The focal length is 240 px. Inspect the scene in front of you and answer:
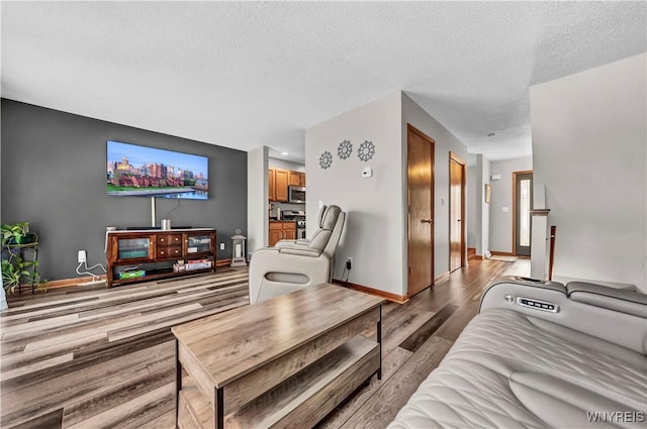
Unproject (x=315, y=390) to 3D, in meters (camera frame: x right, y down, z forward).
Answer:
(-0.03, 0.76, 1.04)

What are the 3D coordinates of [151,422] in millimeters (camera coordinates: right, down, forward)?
(-796, 961, 1106)

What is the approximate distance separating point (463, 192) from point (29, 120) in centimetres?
661

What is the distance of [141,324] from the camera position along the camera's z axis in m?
2.09

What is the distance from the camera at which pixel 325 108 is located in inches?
120

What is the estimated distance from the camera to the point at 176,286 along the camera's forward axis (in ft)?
10.7

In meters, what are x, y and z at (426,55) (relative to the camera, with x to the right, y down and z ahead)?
(0.87, -1.36, 2.04)

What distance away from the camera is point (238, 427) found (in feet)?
2.81

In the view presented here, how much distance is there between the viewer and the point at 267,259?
7.82ft

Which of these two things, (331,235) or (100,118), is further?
(100,118)

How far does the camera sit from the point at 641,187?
6.59 ft

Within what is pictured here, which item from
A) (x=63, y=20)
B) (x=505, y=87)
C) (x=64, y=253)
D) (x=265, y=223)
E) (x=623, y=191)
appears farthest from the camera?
(x=265, y=223)

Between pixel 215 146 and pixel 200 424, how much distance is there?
15.3 feet

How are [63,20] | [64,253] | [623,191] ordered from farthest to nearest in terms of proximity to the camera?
1. [64,253]
2. [623,191]
3. [63,20]

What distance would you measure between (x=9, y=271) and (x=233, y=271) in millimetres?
2498

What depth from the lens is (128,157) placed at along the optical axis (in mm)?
3662

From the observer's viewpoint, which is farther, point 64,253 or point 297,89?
point 64,253

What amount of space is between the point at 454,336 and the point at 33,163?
511 cm

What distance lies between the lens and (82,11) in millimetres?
1618

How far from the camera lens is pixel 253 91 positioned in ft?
8.75

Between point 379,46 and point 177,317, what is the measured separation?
9.69 ft

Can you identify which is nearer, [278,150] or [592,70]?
[592,70]

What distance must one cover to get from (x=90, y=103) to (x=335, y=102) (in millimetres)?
3001
